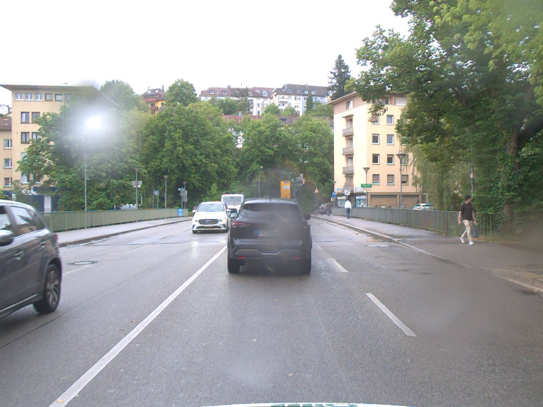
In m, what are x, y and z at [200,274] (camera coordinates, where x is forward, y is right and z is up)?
(11.58, -1.49, -1.44)

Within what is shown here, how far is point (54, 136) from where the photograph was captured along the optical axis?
64.6 m

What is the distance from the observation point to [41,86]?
3081 inches

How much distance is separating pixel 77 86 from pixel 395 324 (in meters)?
79.6

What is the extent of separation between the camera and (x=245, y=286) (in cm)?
1038

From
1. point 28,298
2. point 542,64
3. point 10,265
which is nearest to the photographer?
point 10,265

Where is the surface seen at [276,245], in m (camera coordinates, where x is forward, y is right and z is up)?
(11.02, 0.09, -0.80)

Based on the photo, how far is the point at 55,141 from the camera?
64154 mm

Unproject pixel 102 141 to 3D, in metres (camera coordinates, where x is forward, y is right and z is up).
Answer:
(69.04, -21.08, 7.36)

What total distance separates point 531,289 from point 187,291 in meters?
6.21

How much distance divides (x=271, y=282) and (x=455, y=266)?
5267mm

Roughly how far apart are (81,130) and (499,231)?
55833mm

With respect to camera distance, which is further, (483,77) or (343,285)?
(483,77)

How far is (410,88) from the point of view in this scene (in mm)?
22523

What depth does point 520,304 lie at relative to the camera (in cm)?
845

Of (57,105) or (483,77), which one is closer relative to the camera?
(483,77)

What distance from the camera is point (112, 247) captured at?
2022cm

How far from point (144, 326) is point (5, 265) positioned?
1.75 metres

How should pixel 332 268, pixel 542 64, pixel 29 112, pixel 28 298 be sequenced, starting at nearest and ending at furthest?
1. pixel 28 298
2. pixel 332 268
3. pixel 542 64
4. pixel 29 112

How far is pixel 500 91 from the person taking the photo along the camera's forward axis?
21.1 metres

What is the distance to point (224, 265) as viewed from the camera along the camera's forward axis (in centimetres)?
1336

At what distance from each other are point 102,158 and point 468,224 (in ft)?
174

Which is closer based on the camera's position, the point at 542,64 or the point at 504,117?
the point at 542,64
